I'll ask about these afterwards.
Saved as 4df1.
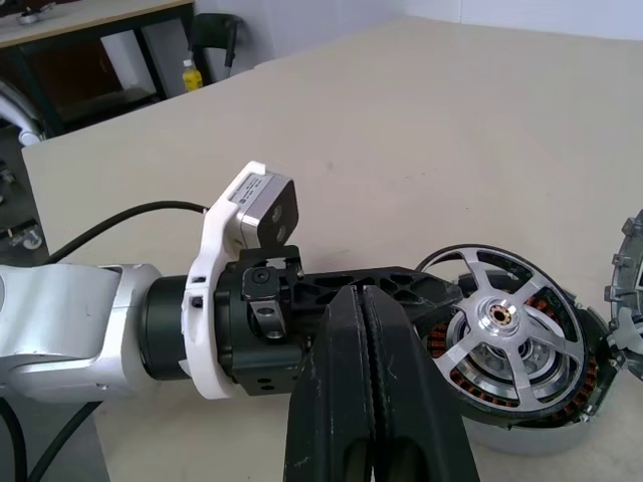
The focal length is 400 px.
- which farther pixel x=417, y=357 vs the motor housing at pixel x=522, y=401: The motor housing at pixel x=522, y=401
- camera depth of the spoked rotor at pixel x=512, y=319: 17.5 centimeters
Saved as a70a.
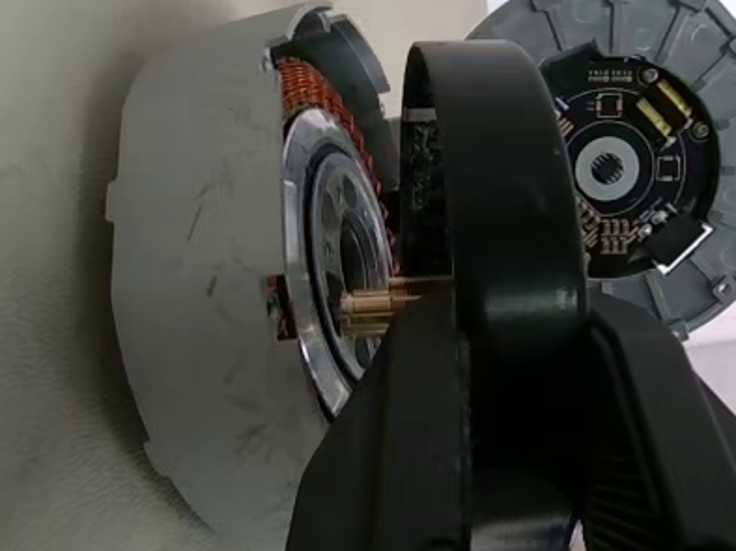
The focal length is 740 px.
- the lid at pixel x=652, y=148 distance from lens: 16.0 centimeters
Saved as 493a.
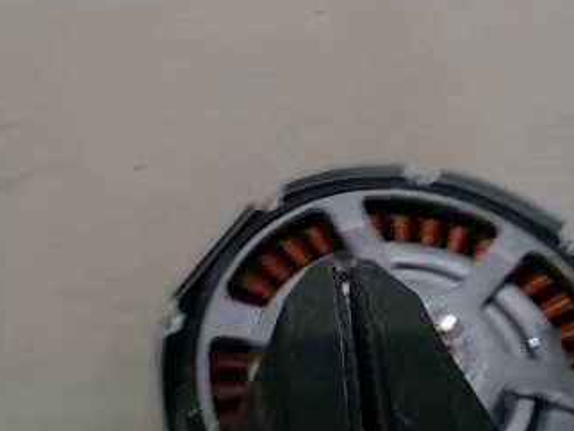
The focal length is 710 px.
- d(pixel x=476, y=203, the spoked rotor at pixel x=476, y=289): 2.0 centimeters
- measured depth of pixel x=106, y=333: 15.3 centimeters
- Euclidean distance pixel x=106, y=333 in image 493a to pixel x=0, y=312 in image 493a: 2.5 centimeters
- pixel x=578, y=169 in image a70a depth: 16.2 centimeters
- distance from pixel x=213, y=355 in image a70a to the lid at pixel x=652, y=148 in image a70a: 11.3 centimeters
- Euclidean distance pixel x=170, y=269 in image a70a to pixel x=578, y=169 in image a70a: 10.1 centimeters
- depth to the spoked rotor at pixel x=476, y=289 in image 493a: 13.6 centimeters
